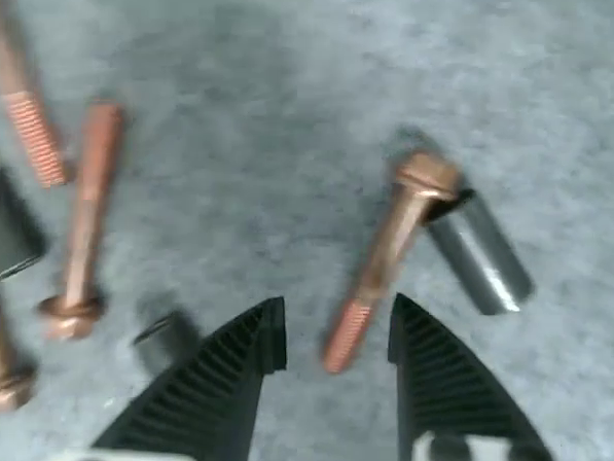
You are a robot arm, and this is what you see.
The counter at 293,77 appears at a camera distance of 5 inches.
The camera sees the loose sleeve at 478,255 at a depth of 5 inches.
In this image, the depth of the surface at 274,28 is roughly 5 inches.
The z-distance from the camera to the surface at 236,15 is 5 inches.
The distance between the lens and the surface at 477,21 is 5 inches.
